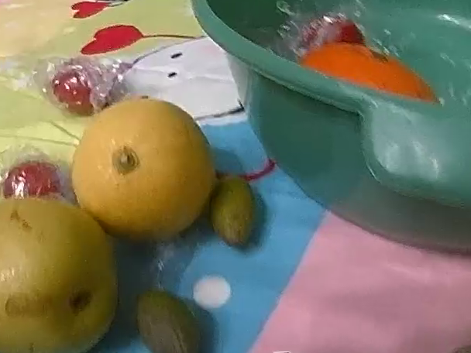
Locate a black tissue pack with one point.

not in the image

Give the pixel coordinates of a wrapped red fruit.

(323, 28)

